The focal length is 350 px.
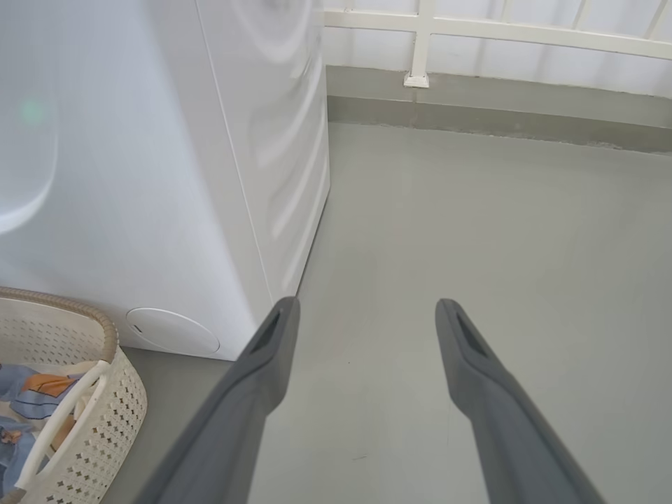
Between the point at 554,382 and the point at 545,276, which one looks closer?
the point at 554,382

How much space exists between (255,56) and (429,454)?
425 millimetres

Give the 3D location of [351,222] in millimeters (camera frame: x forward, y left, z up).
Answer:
(636, -30, 53)

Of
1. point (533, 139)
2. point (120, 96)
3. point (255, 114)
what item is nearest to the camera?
point (120, 96)

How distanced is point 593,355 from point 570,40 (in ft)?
2.511

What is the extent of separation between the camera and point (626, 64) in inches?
34.86

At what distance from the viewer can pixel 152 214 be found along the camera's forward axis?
0.265m

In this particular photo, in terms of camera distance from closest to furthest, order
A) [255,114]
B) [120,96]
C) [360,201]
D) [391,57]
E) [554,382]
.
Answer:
[120,96] < [255,114] < [554,382] < [360,201] < [391,57]

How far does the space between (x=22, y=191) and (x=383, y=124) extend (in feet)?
2.496

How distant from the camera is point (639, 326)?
458 millimetres

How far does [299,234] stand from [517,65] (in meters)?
0.883

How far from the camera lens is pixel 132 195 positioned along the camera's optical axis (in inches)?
9.98

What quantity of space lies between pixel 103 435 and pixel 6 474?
8.0 cm

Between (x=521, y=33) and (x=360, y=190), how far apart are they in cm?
56.3

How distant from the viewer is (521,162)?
766 millimetres

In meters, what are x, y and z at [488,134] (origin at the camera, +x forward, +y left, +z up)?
(0.851, -0.392, 0.302)

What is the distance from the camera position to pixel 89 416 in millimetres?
305

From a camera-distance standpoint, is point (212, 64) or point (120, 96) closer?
point (120, 96)

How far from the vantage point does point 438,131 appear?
0.862 meters

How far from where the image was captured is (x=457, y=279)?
53.4 cm

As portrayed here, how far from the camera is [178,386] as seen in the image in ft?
1.418

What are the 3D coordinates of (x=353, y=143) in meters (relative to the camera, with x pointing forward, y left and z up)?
(0.835, -0.046, 0.265)

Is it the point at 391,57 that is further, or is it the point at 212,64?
the point at 391,57
